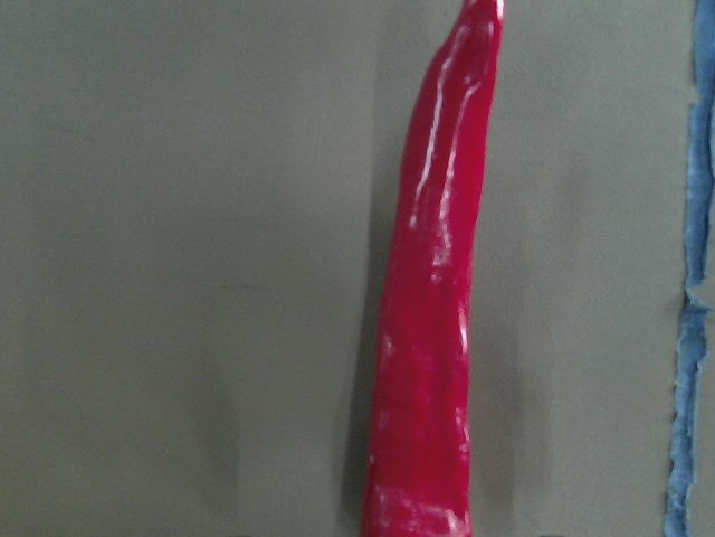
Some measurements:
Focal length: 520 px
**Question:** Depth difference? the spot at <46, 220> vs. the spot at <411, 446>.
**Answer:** Roughly 3.2 centimeters farther from the camera.

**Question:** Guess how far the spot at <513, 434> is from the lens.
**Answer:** The spot at <513, 434> sits about 16.5 centimeters away.

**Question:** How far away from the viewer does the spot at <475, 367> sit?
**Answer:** I'd say 16.6 centimeters.

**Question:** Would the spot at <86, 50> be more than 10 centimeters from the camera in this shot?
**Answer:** Yes

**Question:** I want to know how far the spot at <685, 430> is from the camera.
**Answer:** 16.2 centimeters from the camera.

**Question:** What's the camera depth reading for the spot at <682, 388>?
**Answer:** I'd estimate 16.3 centimeters.

